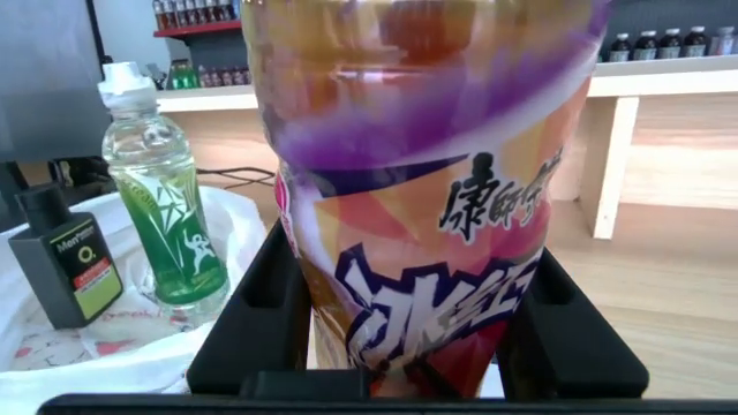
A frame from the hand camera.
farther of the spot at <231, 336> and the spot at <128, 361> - the spot at <128, 361>
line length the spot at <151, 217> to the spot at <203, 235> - 4.9 centimeters
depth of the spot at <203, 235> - 34.5 centimeters
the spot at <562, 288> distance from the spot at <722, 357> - 29.0 centimeters
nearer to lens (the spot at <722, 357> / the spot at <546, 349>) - the spot at <546, 349>
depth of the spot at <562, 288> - 8.3 centimeters
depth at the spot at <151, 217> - 30.9 centimeters
